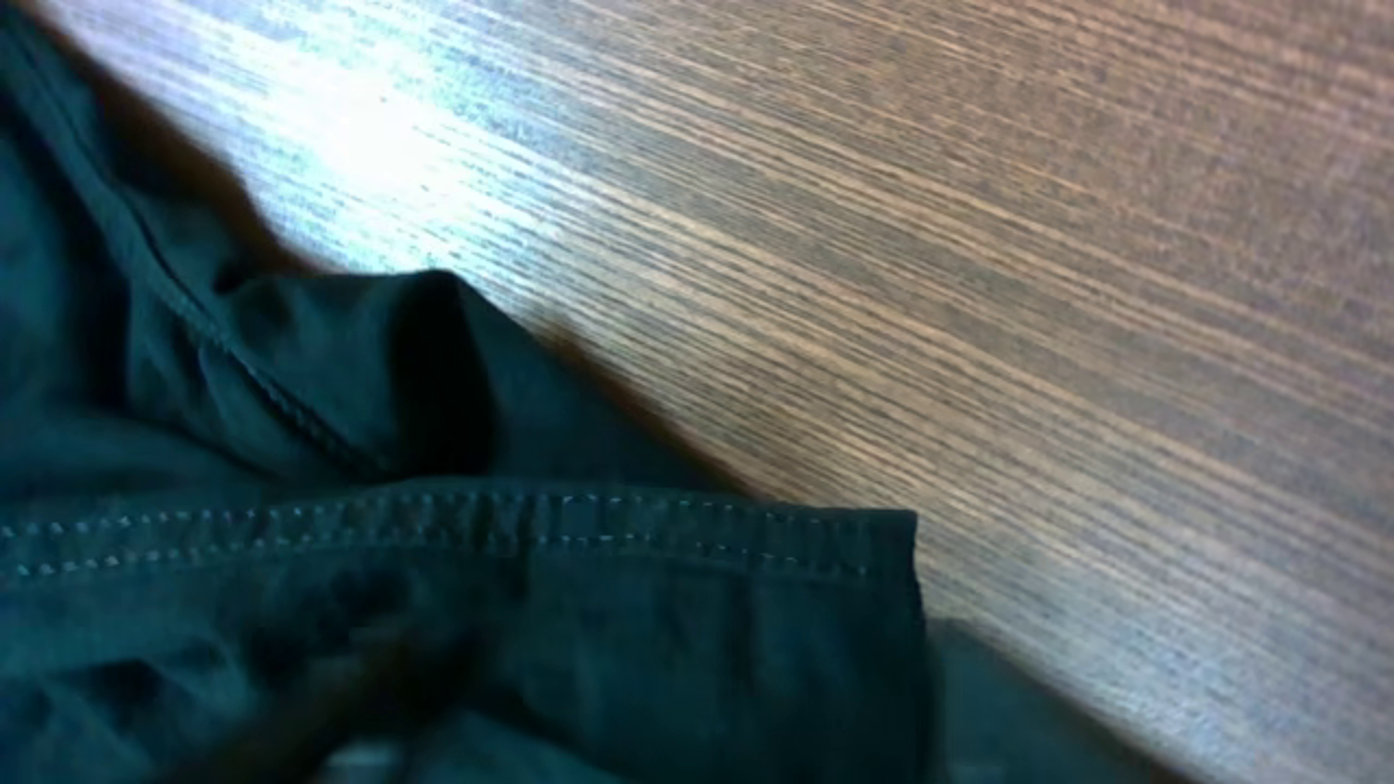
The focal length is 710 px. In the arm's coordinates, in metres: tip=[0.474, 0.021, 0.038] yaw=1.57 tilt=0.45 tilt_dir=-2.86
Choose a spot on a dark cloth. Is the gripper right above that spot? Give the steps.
Dark cloth: pixel (321, 478)
Where the gripper would land: (707, 603)
Offset right in the image ≈ -0.065 m
Offset up in the image ≈ 0.020 m
Image right, in the arm's axes = (cos(yaw), sin(yaw)) = (cos(1.57), sin(1.57)) = (0.001, 1.000)
Image up, in the arm's axes = (-sin(yaw), cos(yaw)) = (-1.000, 0.001)
Move = offset right · image right + offset up · image up = -0.065 · (0.001, 1.000) + 0.020 · (-1.000, 0.001) = (-0.020, -0.065) m
New position = tip + move = (0.474, 0.021) + (-0.020, -0.065) = (0.454, -0.044) m
Length of the move = √((-0.020)² + (-0.065)²) = 0.068 m
Lined up (within 0.02 m)? 0.068 ≥ 0.02, so no
